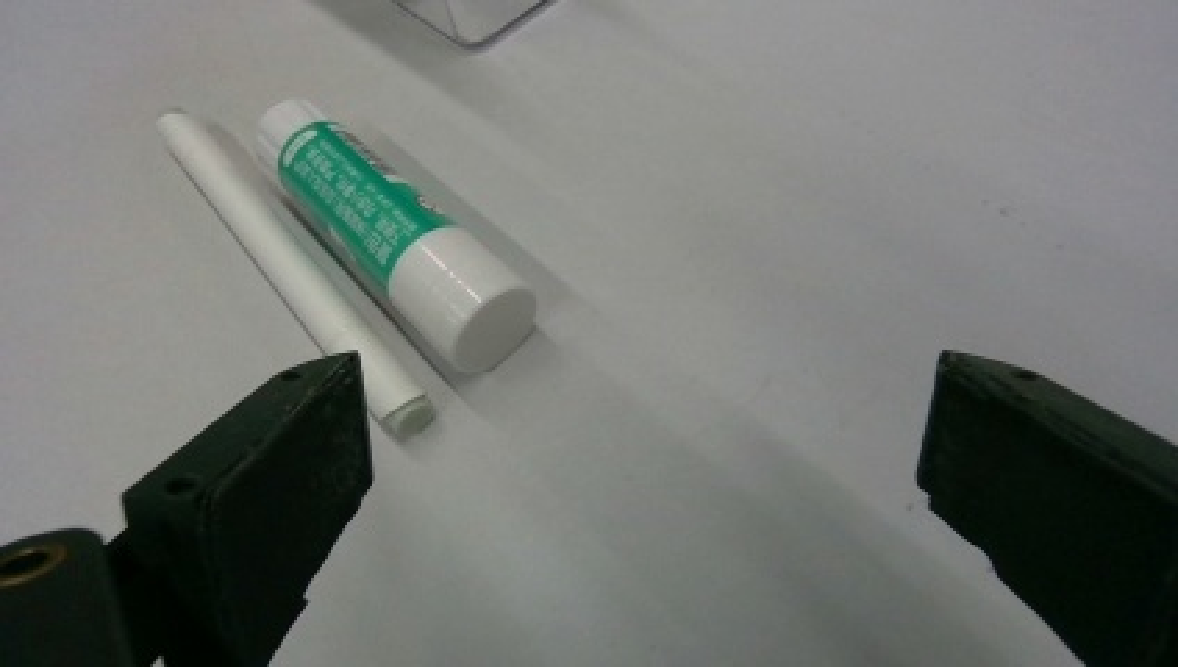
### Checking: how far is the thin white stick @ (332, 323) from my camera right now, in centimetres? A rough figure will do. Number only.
15

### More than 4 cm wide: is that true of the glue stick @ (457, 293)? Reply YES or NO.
NO.

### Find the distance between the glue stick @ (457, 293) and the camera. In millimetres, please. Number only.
134

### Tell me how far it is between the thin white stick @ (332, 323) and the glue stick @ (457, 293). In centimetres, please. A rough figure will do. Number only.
4

